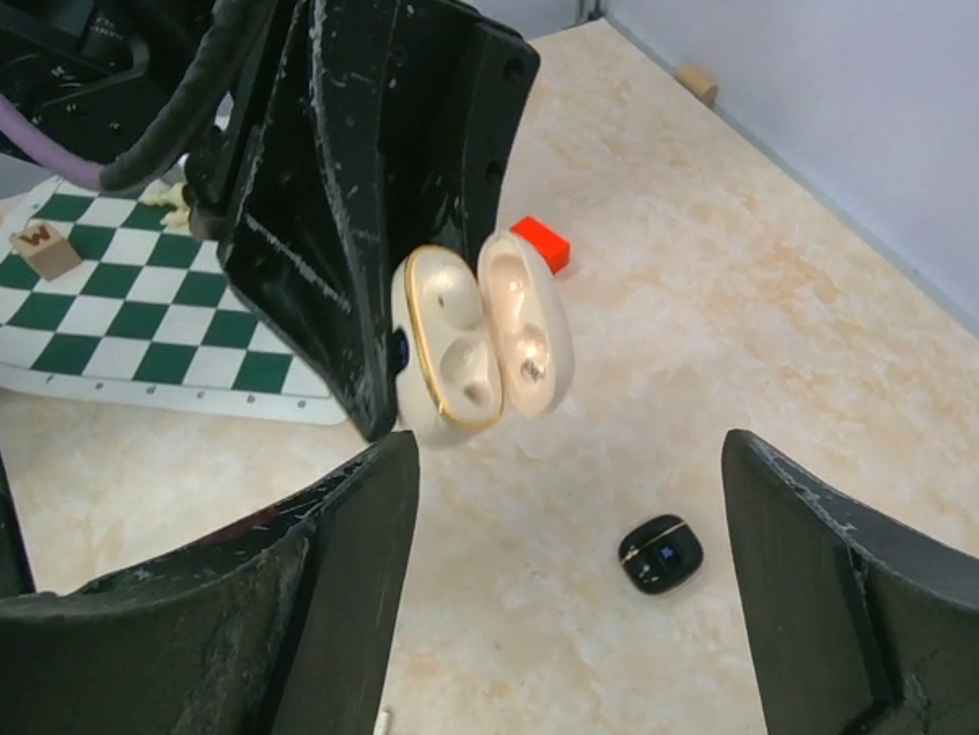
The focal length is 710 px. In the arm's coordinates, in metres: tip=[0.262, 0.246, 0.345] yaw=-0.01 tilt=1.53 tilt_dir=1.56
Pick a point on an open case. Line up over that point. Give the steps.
Open case: at (463, 352)
Where the gripper would land: (518, 733)
Offset right in the image: about -0.027 m
Offset up in the image: about 0.039 m
Image right, in the arm's axes = (cos(yaw), sin(yaw)) = (cos(-0.01), sin(-0.01)) = (1.000, -0.010)
Image up, in the arm's axes = (-sin(yaw), cos(yaw)) = (0.010, 1.000)
Move = offset right * image right + offset up * image up = -0.027 * (1.000, -0.010) + 0.039 * (0.010, 1.000) = (-0.027, 0.039) m
New position = tip + move = (0.262, 0.246) + (-0.027, 0.039) = (0.235, 0.285) m
Distance to move = sqrt((-0.027)^2 + 0.039^2) = 0.047 m
Lined up before the move (within 0.02 m)? 0.047 >= 0.02, so no
